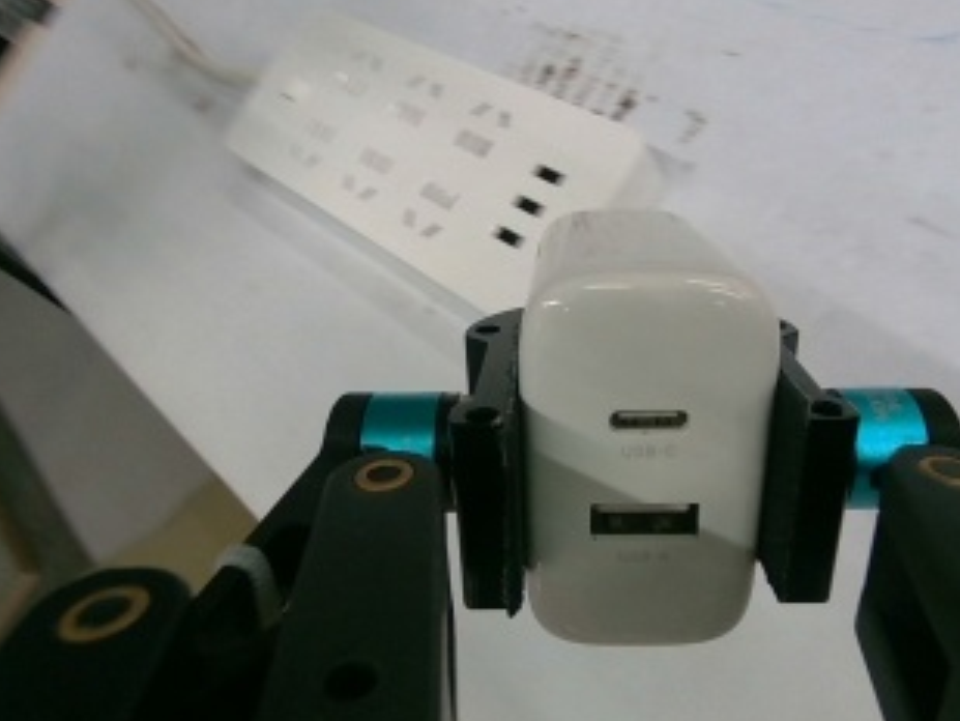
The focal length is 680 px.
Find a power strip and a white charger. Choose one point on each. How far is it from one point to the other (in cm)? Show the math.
Power strip: pixel (433, 153), depth ≈ 27.9 cm
White charger: pixel (647, 343), depth ≈ 8.7 cm
Offset in the image plane ≈ 10.6 cm
Depth offset = 27.9 − 8.7 = 19.2 cm
Total distance = √(offset in the image plane² + depth offset²) = √(10.6² + 19.2²) = 21.9 cm
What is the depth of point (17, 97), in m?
0.504
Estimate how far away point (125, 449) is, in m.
1.496
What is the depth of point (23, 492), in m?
1.599
